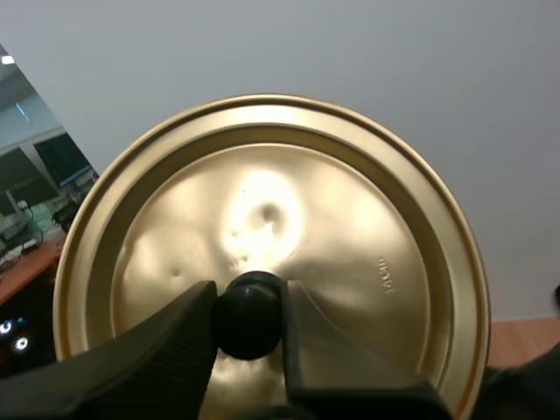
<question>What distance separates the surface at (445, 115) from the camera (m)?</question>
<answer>about 0.384 m</answer>
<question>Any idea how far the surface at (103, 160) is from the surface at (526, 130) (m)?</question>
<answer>about 0.555 m</answer>
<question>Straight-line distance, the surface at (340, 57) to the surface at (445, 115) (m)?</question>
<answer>about 0.136 m</answer>
